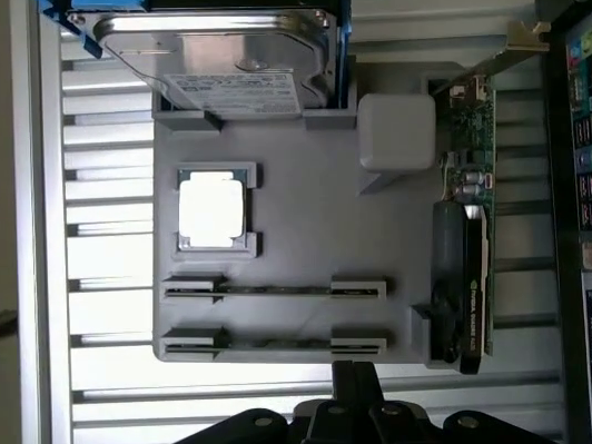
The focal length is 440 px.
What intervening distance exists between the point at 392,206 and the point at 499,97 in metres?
0.110

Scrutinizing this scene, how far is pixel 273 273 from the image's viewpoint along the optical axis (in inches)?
11.99

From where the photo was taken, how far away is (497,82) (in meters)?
0.300

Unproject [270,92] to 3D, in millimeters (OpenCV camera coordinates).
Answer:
(-13, -70, 235)

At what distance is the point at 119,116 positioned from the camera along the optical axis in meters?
0.322

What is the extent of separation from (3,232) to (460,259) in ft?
4.481

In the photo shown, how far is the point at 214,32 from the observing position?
16.5 cm

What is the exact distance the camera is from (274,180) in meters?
0.304

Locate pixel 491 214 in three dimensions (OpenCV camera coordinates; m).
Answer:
(0.101, -0.004, 0.220)

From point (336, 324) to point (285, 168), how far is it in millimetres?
112

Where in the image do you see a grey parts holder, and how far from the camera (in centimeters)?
[298, 216], 30.3 centimeters

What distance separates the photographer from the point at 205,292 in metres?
0.286

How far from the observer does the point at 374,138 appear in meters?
0.162

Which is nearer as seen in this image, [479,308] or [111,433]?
[479,308]

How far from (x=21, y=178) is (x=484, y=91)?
0.317 meters

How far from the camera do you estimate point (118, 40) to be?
0.173 meters

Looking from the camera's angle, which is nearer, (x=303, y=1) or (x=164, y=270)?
(x=303, y=1)

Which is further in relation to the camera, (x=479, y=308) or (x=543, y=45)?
(x=479, y=308)

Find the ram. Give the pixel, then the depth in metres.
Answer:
(276,290), 0.301 metres
